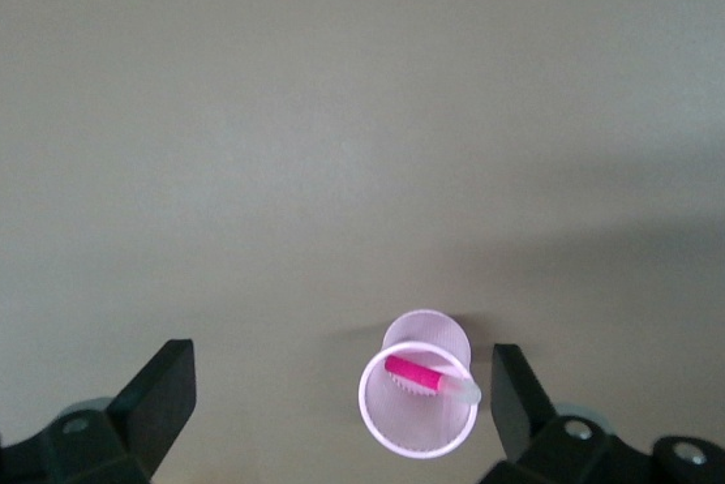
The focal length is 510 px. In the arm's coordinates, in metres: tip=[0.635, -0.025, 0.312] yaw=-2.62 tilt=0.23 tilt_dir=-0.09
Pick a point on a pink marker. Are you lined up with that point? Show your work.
Pink marker: at (442, 384)
Where the gripper would land: (428, 261)
Offset right in the image ≈ 0.017 m
Offset up in the image ≈ -0.083 m
Image right, in the arm's axes = (cos(yaw), sin(yaw)) = (cos(-2.62), sin(-2.62)) = (-0.867, -0.498)
Image up, in the arm's axes = (-sin(yaw), cos(yaw)) = (0.498, -0.867)
Move = offset right × image right + offset up × image up = 0.017 × (-0.867, -0.498) + (-0.083) × (0.498, -0.867) = (-0.056, 0.063) m
New position = tip + move = (0.635, -0.025) + (-0.056, 0.063) = (0.579, 0.038) m
Length of the move = √((-0.056)² + 0.063²) = 0.084 m
Lined up (within 0.02 m)? 0.084 ≥ 0.02, so no
